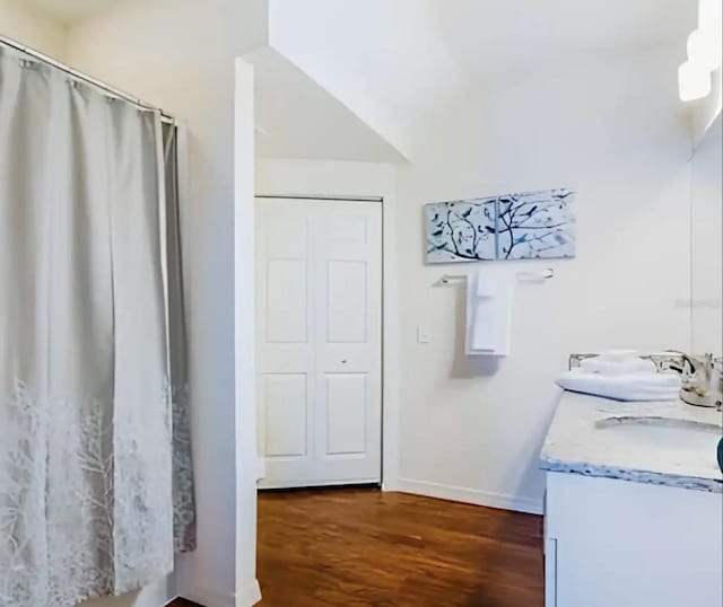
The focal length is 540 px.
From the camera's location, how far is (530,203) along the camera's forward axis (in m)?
3.01

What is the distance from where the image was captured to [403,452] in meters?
3.42

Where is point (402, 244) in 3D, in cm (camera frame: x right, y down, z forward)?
(26, -37, 340)

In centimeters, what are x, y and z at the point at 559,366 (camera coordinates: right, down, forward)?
(109, 34, 299)

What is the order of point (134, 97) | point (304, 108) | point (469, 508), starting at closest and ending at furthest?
point (134, 97) → point (304, 108) → point (469, 508)

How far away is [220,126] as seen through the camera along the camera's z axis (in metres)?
2.07

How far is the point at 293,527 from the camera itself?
2.87 meters

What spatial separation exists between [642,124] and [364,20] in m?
1.52

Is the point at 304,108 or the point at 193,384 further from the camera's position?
the point at 304,108

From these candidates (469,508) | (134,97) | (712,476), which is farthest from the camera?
(469,508)

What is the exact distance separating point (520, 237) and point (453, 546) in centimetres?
165

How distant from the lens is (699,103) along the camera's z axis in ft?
7.88

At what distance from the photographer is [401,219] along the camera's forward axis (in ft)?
11.2

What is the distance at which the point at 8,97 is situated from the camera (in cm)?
153

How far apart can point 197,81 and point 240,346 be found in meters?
1.05

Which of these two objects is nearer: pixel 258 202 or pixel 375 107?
pixel 375 107

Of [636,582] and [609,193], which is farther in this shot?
[609,193]

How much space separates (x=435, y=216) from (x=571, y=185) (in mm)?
771

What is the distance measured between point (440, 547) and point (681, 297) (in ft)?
5.62

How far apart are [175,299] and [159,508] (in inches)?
29.7

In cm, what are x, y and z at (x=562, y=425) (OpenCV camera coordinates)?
(55, 34, 149)

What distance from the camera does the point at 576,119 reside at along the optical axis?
2.93 m

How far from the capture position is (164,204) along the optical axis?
6.63 feet
